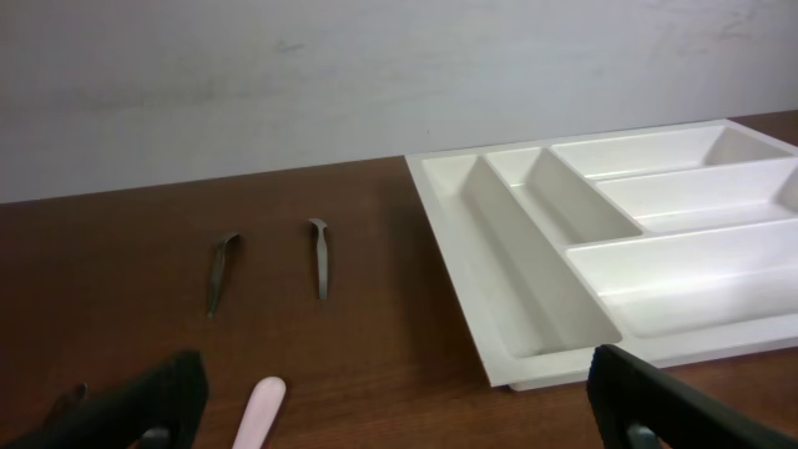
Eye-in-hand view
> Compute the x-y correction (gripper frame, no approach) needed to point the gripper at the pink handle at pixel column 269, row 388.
Left 90 millimeters, down 152 millimeters.
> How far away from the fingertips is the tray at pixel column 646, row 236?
About 314 millimeters.
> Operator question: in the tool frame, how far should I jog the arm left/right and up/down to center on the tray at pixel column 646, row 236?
Right 203 millimeters, down 82 millimeters.
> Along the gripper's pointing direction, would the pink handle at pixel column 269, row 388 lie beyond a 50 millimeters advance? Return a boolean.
True
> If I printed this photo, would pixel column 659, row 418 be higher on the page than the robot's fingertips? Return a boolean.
False.
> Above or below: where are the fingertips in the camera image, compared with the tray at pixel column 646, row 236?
Below.
